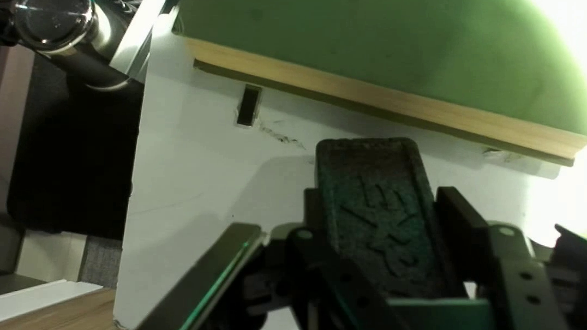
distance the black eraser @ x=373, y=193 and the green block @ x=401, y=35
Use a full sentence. A string stretched from the black eraser @ x=373, y=193 to the green block @ x=401, y=35 would measure 81 mm.
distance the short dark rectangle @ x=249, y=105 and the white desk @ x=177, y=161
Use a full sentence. A string stretched from the short dark rectangle @ x=249, y=105 to the white desk @ x=177, y=161 would measure 59 mm.
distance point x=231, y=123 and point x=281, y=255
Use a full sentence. A string stretched from point x=231, y=123 to point x=281, y=255 would measure 149 mm.
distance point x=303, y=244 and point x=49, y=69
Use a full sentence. A string stretched from point x=303, y=244 to point x=49, y=69 would measure 329 mm.
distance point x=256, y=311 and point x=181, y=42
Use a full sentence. A string stretched from point x=256, y=311 to point x=181, y=42 would measure 202 mm.
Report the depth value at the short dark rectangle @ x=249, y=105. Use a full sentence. Relative to the camera, the short dark rectangle @ x=249, y=105 sits at a depth of 252 mm.
